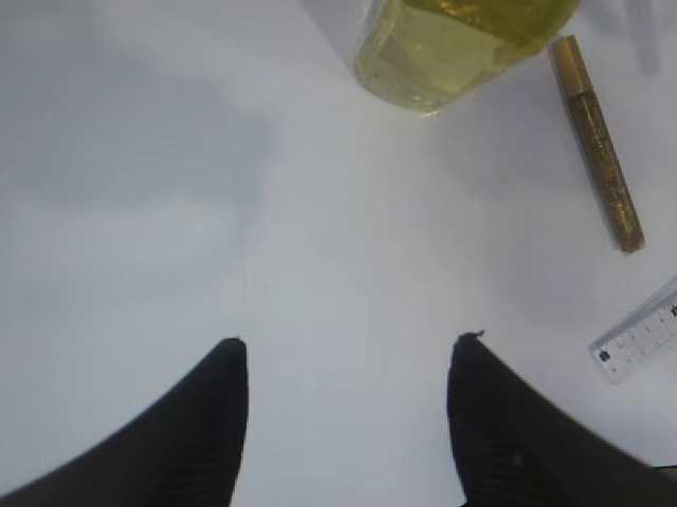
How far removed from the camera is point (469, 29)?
0.166m

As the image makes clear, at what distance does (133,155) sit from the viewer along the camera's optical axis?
0.275m

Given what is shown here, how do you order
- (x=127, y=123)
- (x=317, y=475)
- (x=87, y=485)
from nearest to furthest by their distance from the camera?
(x=87, y=485) → (x=127, y=123) → (x=317, y=475)

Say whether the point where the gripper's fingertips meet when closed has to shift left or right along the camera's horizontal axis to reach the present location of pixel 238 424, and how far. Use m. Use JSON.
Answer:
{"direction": "left", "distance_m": 0.023}

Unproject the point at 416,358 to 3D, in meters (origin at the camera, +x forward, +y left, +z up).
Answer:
(0.301, -0.045, -0.071)

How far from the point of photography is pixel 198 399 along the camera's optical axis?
89 mm

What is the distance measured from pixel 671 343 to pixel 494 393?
0.957 feet

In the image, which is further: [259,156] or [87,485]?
[259,156]

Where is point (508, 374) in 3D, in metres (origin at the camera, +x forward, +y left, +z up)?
(0.100, -0.032, -0.026)

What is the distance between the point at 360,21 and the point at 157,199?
14.6 centimetres

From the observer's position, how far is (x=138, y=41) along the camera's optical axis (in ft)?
0.891

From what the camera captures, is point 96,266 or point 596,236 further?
point 596,236

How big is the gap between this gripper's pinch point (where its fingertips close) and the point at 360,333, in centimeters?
17.7

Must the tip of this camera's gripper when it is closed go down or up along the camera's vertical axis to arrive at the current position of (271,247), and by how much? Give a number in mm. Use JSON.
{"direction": "up", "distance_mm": 26}

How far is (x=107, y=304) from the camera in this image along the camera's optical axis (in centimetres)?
27.8

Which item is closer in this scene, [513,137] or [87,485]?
[87,485]

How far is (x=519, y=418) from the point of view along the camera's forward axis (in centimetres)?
8.4

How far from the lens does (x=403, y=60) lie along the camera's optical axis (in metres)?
0.218

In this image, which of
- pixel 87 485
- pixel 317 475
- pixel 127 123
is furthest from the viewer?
pixel 317 475

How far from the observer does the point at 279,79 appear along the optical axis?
0.281 meters

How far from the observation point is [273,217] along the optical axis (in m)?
0.285

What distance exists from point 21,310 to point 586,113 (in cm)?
32.4

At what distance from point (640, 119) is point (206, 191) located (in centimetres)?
25.5

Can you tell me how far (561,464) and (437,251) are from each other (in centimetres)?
23.0

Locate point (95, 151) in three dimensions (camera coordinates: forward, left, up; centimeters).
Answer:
(27.2, 12.6, 4.4)

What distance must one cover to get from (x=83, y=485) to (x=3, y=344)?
0.832 ft

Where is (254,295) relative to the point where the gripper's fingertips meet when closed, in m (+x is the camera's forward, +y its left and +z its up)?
(0.166, 0.049, -0.001)
